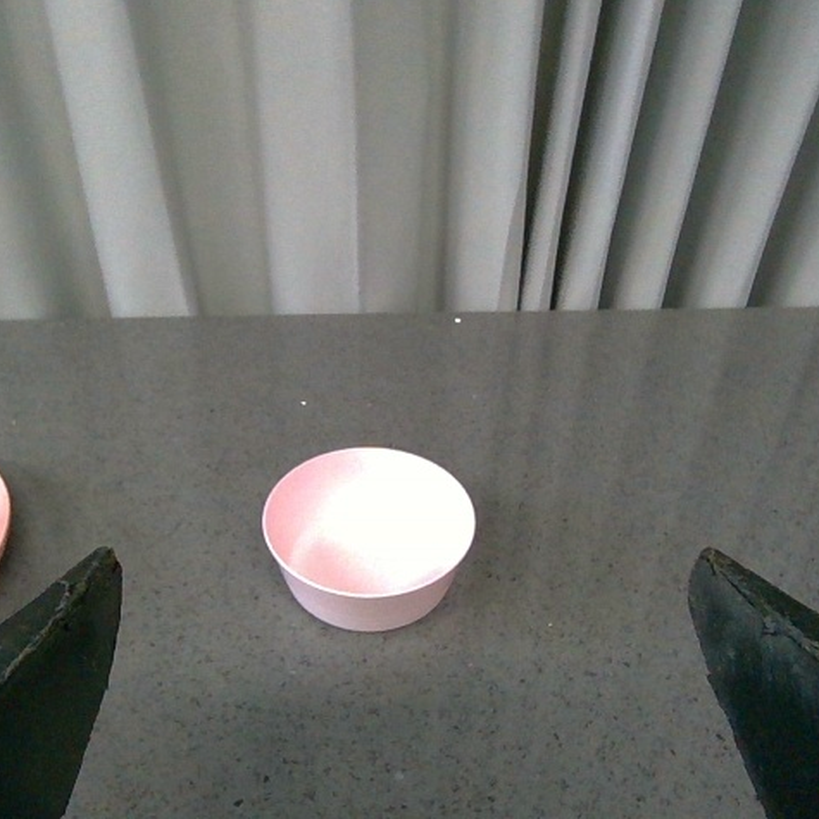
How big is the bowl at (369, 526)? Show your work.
Physical span ≈ 12.1 cm
Edges: (272, 488), (452, 579)
Span in the image = √((452 - 272)² + (579 - 488)²) = 202 px
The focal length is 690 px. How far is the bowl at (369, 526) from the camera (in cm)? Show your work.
Distance = focal length × physical span / span in the image = 690 × 12.1 / 202 = 41.3 cm
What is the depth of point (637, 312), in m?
0.74
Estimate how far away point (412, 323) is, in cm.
73.1
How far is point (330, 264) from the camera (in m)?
0.71
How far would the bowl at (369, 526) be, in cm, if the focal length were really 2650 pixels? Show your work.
Distance = focal length × physical span / span in the image = 2650 × 12.1 / 202 = 158.7 cm
